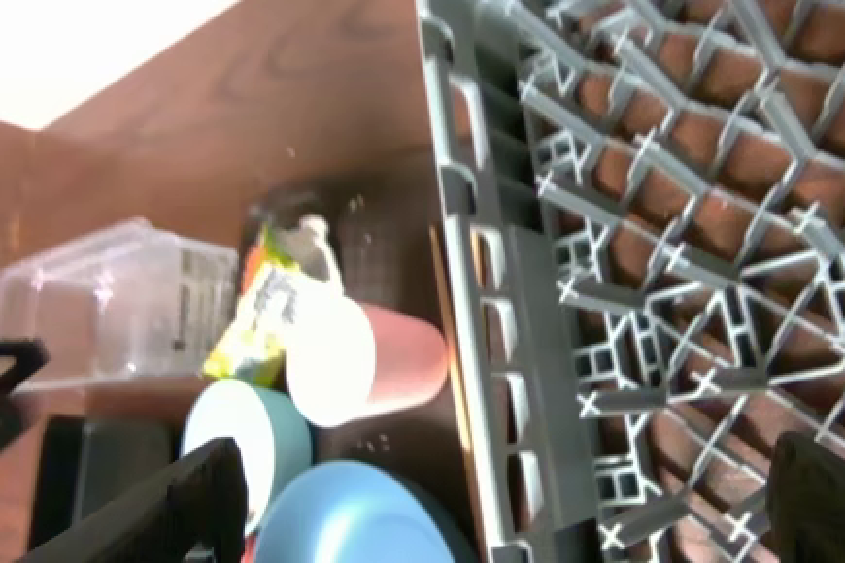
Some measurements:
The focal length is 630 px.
[request] Which vertical rule-of-thirds line is the grey rack near <587, 8> farther from: left or right?
[a] left
[b] right
[reply] a
[request] Measuring the pink cup's sideways offset from the gripper along the camera's left-to-right axis, is it positive or negative?
[a] positive
[b] negative
[reply] b
[request] Which direction, right or left, would you tug the grey rack near <587, 8> to get it farther from the middle of the image?
[a] left
[b] right
[reply] b
